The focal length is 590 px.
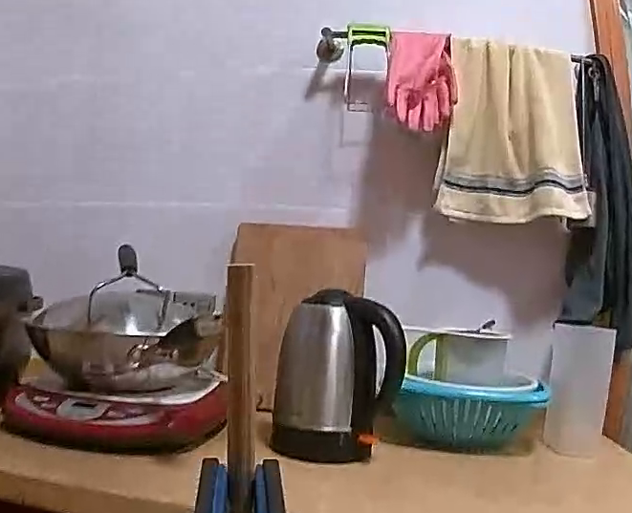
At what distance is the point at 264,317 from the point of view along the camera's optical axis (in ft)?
3.643

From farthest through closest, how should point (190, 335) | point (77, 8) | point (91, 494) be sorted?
point (77, 8) → point (190, 335) → point (91, 494)

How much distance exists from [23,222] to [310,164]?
65.4 centimetres

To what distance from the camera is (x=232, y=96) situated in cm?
120.0

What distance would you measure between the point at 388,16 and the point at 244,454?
4.011 feet

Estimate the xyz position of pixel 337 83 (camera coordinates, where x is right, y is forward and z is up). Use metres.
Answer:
(0.051, 1.185, 0.358)

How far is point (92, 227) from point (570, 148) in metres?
0.988

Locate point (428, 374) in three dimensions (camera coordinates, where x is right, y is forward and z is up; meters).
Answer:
(0.189, 0.950, -0.190)

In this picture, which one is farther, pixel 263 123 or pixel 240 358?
pixel 263 123

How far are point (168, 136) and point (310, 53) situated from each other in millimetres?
346

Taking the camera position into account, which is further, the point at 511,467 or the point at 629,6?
the point at 629,6

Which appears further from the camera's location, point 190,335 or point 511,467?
point 511,467

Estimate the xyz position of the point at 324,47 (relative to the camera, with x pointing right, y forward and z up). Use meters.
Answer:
(0.026, 1.176, 0.437)

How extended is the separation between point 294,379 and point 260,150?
552 mm

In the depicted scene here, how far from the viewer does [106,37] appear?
1.234 m

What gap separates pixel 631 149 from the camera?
1.060 m

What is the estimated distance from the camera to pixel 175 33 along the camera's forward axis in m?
1.221

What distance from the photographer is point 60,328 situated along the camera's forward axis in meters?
0.783

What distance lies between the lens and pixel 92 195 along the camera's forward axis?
3.963ft

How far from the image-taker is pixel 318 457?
76.5cm

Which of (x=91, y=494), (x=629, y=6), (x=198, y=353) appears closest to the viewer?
(x=91, y=494)

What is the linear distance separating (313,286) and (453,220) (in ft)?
1.014

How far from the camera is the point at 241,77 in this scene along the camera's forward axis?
3.943 ft
